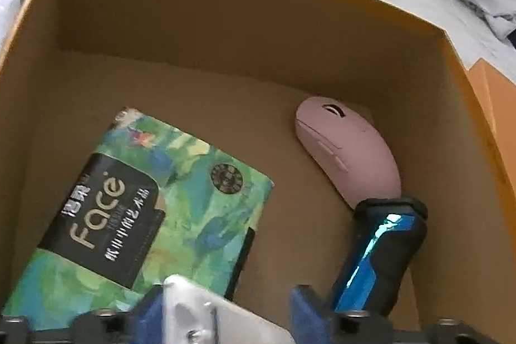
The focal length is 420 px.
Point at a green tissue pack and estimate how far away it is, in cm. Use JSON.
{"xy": [160, 204], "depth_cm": 18.1}
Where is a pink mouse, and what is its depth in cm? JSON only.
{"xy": [342, 141], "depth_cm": 27.2}
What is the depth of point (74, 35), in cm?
24.3
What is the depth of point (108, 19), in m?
0.237
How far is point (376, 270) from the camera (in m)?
0.223
